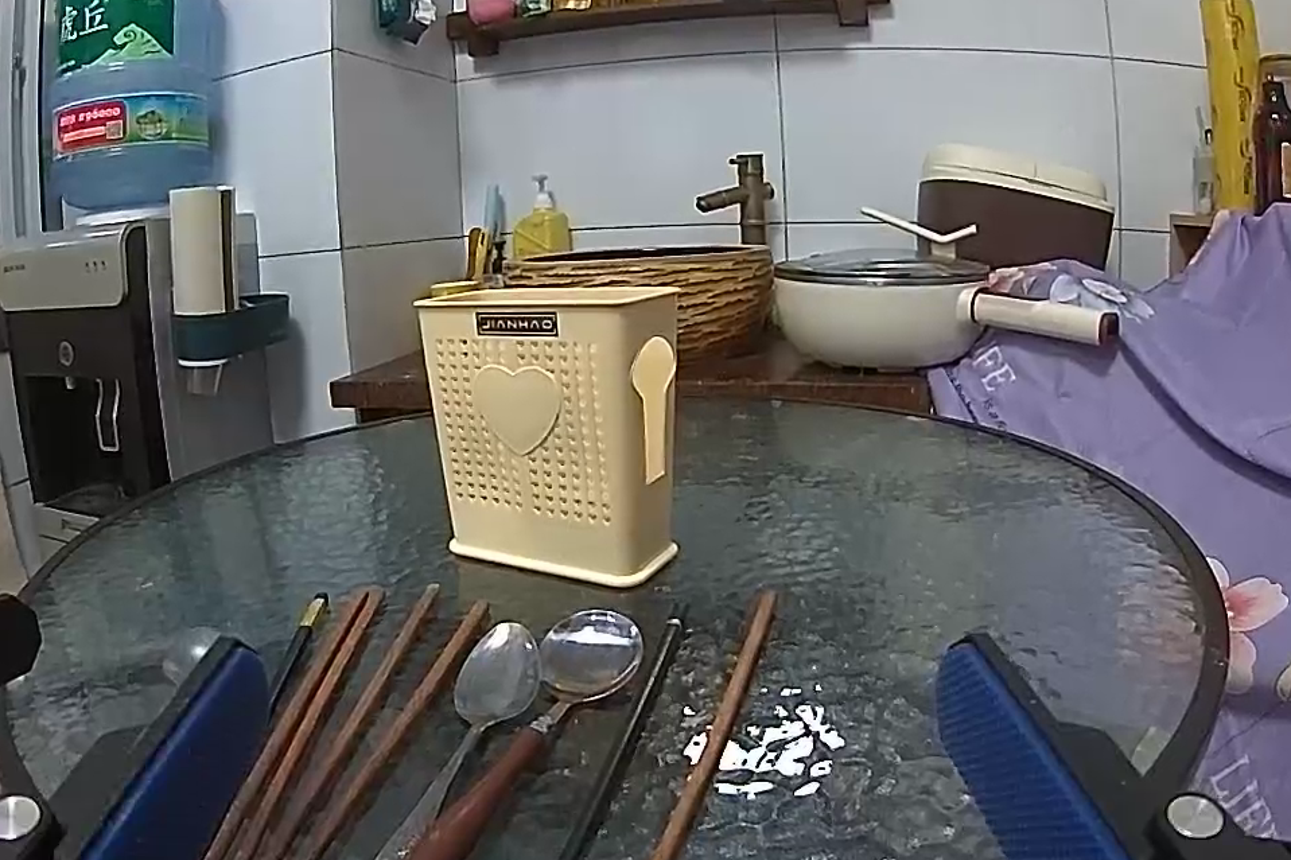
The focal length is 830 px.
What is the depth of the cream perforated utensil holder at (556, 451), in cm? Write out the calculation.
True span ≈ 14.0 cm
Edge pixels: (437, 439), (676, 436)
Span in pixels = √((676 - 437)² + (439 - 436)²) = 239 px
Distance from the camera = focal length × true span / span in pixels = 830 × 14.0 / 239 = 48.6 cm
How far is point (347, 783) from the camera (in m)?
0.280
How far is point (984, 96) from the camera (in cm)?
120.4
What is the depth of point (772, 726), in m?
0.309
